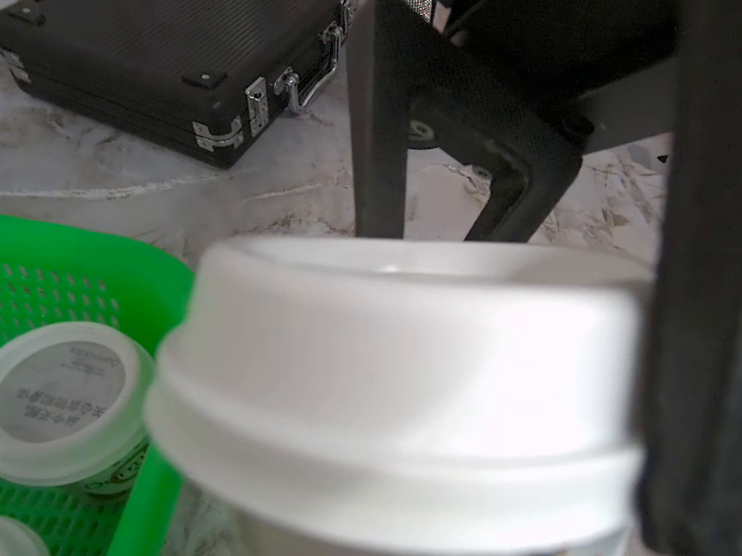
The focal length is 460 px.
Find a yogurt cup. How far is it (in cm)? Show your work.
Location: (53, 399)
Edges: (41, 486), (79, 322)
Apparent span = √((79 - 41)² + (486 - 322)²) = 168 px
True span ≈ 6.9 cm
Depth = focal length · true span / apparent span = 460 · 6.9 / 168 = 18.9 cm
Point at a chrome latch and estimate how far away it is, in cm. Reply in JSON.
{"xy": [258, 111], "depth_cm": 40.1}
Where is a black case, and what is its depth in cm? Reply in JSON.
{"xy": [176, 43], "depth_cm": 38.6}
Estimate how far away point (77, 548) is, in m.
0.232
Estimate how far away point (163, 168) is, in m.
0.392
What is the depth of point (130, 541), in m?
0.160
